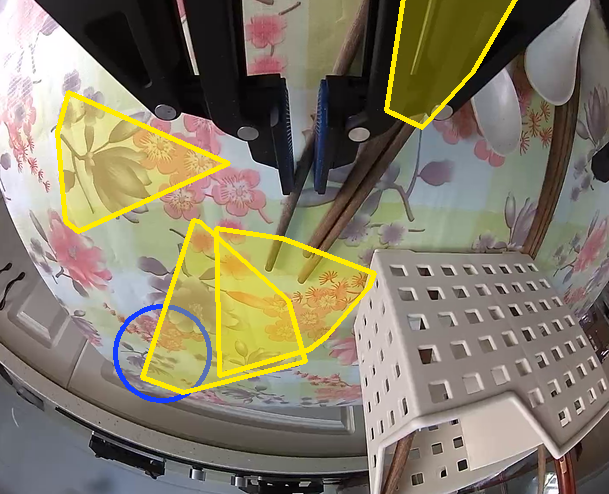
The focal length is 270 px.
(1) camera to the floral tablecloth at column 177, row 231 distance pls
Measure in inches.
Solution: Roughly 6.0 inches.
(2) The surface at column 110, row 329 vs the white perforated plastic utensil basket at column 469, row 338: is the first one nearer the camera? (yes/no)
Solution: No.
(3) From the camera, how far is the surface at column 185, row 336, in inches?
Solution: Roughly 8.8 inches.
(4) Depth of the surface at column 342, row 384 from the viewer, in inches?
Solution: Roughly 11.3 inches.
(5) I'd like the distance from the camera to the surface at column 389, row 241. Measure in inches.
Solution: Roughly 6.2 inches.
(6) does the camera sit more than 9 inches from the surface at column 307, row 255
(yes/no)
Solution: No.
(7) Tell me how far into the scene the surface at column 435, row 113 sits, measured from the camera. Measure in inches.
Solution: Roughly 2.6 inches.
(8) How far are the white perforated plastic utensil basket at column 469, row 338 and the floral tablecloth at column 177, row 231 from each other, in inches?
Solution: Roughly 6.8 inches.
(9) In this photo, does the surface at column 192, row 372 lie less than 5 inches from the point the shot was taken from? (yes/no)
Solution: No.
